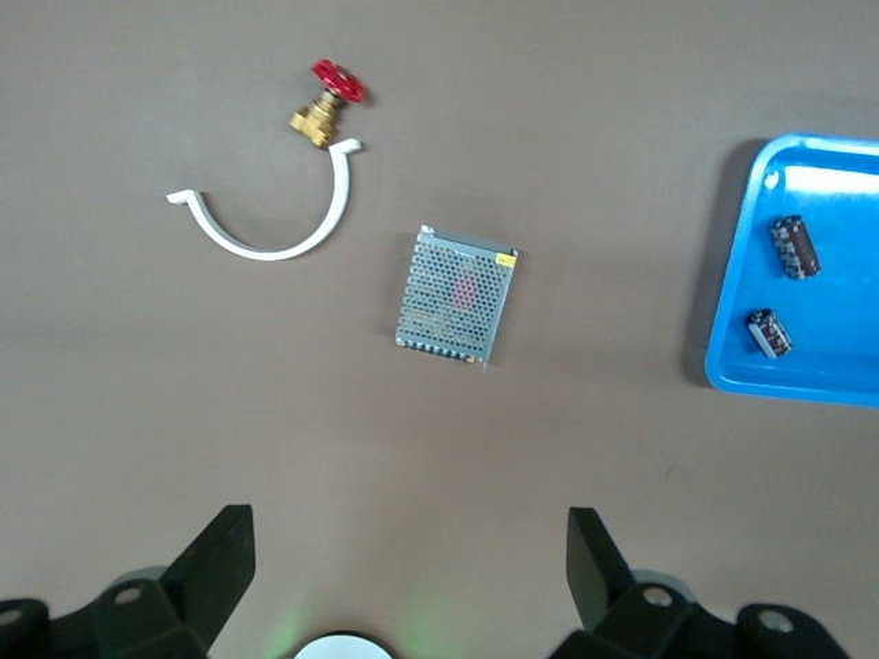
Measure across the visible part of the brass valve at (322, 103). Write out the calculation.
Real size: about 7.3 cm
Opposite edges: (301, 133), (347, 70)
Apparent size = sqrt((347 - 301)^2 + (133 - 70)^2) = 78 px
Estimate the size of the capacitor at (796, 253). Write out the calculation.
Real size: about 6.6 cm
Opposite edges: (783, 217), (806, 277)
Apparent size = sqrt((806 - 783)^2 + (277 - 217)^2) = 64 px
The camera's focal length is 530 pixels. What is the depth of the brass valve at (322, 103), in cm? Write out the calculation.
Distance from the camera = focal length * real size / apparent size = 530 * 7.3 / 78 = 49.6 cm
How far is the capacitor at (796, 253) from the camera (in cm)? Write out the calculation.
Distance from the camera = focal length * real size / apparent size = 530 * 6.6 / 64 = 54.7 cm
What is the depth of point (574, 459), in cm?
62.3
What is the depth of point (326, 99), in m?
0.50
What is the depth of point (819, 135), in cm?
50.1
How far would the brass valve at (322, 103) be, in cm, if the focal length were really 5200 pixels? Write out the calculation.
Distance from the camera = focal length * real size / apparent size = 5200 * 7.3 / 78 = 486.7 cm
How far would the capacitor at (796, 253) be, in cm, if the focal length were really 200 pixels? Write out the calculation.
Distance from the camera = focal length * real size / apparent size = 200 * 6.6 / 64 = 20.6 cm
